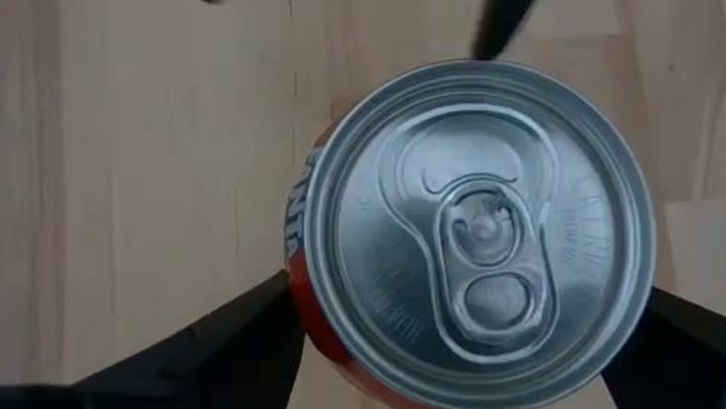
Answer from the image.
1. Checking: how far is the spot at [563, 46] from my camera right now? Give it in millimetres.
About 203 millimetres
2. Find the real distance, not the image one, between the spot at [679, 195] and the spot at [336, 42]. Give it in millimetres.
About 165 millimetres
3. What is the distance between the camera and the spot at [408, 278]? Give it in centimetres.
About 7.1 centimetres
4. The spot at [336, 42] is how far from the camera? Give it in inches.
About 8.0 inches
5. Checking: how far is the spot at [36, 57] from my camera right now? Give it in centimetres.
About 20.5 centimetres
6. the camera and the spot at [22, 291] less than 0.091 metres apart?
No
